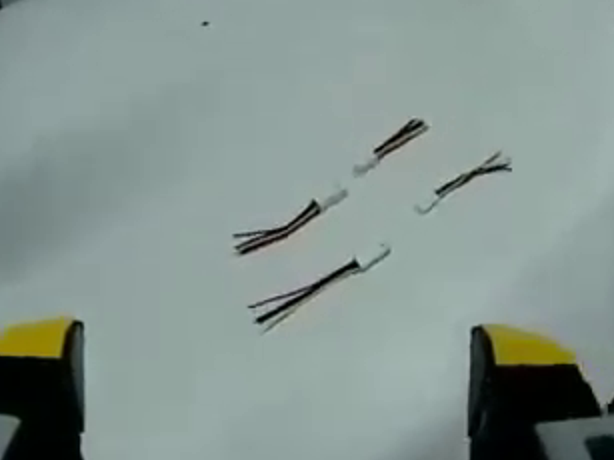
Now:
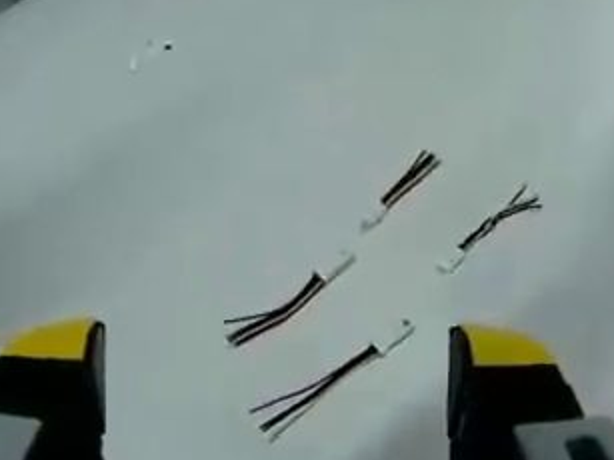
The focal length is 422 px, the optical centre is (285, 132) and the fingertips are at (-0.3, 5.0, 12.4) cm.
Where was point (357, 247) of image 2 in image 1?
[349, 184]
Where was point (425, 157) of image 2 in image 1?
[415, 122]
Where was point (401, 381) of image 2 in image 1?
[376, 292]
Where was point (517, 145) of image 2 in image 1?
[497, 120]
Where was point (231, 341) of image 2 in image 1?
[237, 250]
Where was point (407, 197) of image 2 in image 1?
[396, 151]
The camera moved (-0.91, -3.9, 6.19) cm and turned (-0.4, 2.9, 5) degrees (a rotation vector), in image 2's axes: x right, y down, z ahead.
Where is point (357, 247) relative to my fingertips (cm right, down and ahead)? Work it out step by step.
Match in image 1: (349, 184)
Lens distortion: small
With the camera's turn undone = (349, 184) rotated by (0.4, -2.9, -5) degrees = (331, 176)
Parallax in y = 176 − 247 = -71 px
Pixels from centre = 176 − 132 = 44 px
Depth = (focal length × move down − pixels from centre × move ahead) ÷ parallax = (422 × (-3.9) − 44 × 6.19) ÷ (-71) = (-1645.8 − 272.36) ÷ (-71) = -1918.16 ÷ (-71) = 27.0 cm
Right of the camera ≈ 4.7 cm
Down from the camera ≈ 7.6 cm
Offset = (right, down, depth) − fingertips = (4.7, 7.6, 27.0) − (-0.3, 5.0, 12.4) = (5.0, 2.6, 14.6) cm
Would closing now pinch that exact spot? no
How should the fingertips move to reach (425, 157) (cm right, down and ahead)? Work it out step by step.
Match in image 1: (415, 122)
Lens distortion: small
With the camera's turn undone = (415, 122) rotated by (0.4, -2.9, -5) degrees = (391, 109)
Parallax in y = 109 − 157 = -48 px
Pixels from centre = 109 − 132 = -23 px
Depth = (focal length × move down − pixels from centre × move ahead) ÷ parallax = (422 × (-3.9) − (-23) × 6.19) ÷ (-48) = (-1645.8 − (-142.37)) ÷ (-48) = -1503.43 ÷ (-48) = 31.3 cm
Right of the camera ≈ 10.7 cm
Down from the camera ≈ 1.9 cm
Offset = (right, down, depth) − fingertips = (10.7, 1.9, 31.3) − (-0.3, 5.0, 12.4) = (11.0, -3.1, 18.9) cm
Would closing now pinch that exact spot? no
